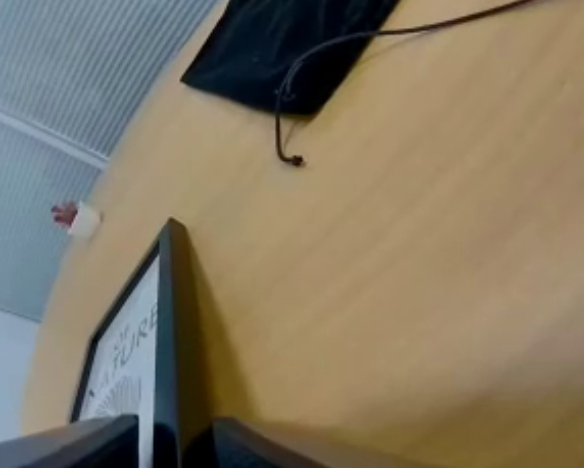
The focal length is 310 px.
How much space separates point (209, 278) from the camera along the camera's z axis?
17.9 centimetres

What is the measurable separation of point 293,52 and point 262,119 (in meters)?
0.052

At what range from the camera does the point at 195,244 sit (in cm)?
21.0

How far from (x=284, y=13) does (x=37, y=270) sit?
154.1cm

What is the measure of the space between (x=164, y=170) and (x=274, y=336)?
10.66 inches

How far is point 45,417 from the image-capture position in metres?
0.278

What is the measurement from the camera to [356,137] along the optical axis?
0.157 meters

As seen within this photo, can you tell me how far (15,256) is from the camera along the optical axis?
103.6 cm

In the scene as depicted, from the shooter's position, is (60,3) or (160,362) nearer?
(160,362)

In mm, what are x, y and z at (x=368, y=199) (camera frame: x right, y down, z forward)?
(32, -14, 137)

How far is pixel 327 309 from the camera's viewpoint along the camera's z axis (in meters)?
0.123

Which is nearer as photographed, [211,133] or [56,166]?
[211,133]

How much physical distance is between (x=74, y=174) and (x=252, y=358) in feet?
3.818

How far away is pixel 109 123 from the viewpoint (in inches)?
36.10

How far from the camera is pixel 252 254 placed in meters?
0.167

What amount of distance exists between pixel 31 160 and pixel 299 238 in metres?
1.184

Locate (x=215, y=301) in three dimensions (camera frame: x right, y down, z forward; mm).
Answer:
(-41, 38, 167)

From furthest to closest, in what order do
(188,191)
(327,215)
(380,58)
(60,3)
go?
1. (60,3)
2. (188,191)
3. (380,58)
4. (327,215)

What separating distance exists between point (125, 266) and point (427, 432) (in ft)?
0.990

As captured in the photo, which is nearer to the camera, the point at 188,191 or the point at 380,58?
the point at 380,58

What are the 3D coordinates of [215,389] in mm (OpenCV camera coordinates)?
(-33, 75, 136)

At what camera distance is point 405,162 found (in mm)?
133

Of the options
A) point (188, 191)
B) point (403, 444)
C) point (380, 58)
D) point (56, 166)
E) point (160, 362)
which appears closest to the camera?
point (403, 444)
